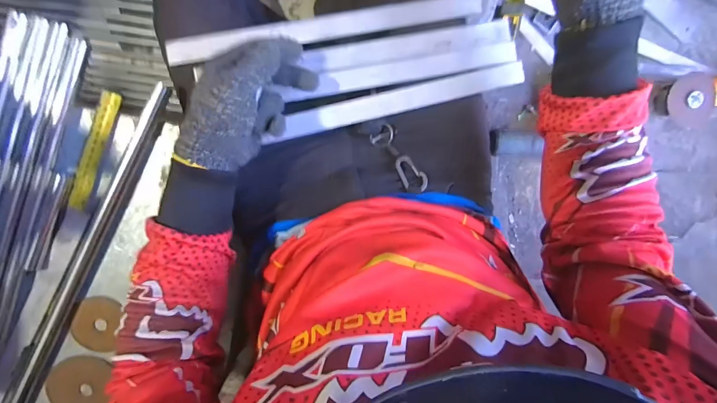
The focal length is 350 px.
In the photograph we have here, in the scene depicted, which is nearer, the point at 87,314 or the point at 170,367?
the point at 170,367

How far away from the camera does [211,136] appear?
1.038 ft

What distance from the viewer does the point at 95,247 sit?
42.5 cm

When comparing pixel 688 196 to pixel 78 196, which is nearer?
pixel 78 196

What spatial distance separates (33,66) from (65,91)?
1.38 inches

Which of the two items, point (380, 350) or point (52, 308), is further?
point (52, 308)

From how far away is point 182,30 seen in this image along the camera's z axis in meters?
0.409

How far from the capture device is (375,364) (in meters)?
0.261

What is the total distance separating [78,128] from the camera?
410mm

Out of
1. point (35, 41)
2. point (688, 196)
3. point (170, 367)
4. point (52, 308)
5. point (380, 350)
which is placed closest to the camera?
point (380, 350)

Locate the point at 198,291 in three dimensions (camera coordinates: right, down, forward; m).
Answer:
(-0.154, 0.087, 0.343)

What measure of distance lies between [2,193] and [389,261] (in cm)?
44.0

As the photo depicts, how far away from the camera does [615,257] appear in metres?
0.315

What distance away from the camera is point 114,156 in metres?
0.420

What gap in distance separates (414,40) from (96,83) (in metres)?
0.842

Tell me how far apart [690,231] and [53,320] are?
46.42 inches

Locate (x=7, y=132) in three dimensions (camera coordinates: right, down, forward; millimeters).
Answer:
(-389, -76, 392)

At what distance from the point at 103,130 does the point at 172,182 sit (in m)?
0.163

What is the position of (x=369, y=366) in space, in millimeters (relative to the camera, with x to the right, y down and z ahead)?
(8, 120, 258)

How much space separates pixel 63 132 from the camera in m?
0.404

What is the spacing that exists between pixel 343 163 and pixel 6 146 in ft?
1.231

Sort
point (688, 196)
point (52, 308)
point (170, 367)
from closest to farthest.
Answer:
point (170, 367) → point (52, 308) → point (688, 196)

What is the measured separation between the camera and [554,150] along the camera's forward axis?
1.197 feet
